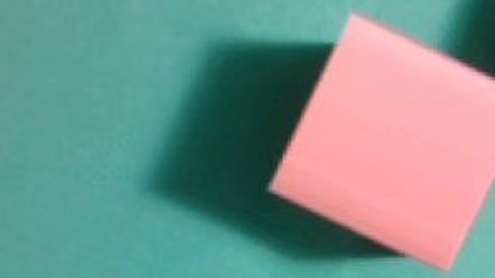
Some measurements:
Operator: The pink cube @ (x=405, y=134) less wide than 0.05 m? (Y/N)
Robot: Y
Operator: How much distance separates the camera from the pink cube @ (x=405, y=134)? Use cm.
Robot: 12.3 cm, roughly.
